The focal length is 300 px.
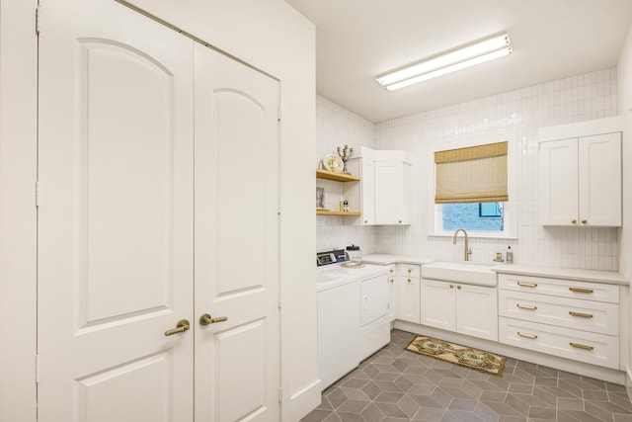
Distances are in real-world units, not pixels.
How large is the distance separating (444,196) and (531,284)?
152 cm

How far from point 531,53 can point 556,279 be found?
2.16m

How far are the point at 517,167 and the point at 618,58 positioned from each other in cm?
128

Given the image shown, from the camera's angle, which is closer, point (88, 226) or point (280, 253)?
point (88, 226)

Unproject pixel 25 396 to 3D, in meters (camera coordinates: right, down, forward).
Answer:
(-1.05, 0.67, 1.07)

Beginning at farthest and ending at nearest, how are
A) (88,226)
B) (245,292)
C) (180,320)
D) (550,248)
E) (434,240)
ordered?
(434,240) > (550,248) > (245,292) > (180,320) > (88,226)

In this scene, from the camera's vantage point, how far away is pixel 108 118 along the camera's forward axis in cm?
128

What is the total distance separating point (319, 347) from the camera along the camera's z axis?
2447mm

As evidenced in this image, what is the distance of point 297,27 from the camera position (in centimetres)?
224

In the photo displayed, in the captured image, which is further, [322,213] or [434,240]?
[434,240]

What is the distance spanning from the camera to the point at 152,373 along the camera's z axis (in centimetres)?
140

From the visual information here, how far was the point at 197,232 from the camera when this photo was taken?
5.19 feet

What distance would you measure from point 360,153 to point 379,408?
283 cm

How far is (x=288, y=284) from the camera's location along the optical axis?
211 centimetres

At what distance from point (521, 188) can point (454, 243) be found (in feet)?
3.36

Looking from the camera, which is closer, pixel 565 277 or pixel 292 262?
pixel 292 262

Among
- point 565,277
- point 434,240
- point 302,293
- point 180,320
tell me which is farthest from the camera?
point 434,240

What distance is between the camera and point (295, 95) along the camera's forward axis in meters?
2.20

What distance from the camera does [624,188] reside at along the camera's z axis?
266 cm

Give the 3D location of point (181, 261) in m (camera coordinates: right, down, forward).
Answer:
(-0.69, 0.26, 1.51)

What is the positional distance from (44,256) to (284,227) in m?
1.25

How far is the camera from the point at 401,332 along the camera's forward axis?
3895mm

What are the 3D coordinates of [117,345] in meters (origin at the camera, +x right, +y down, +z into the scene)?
(-0.86, 0.58, 1.29)
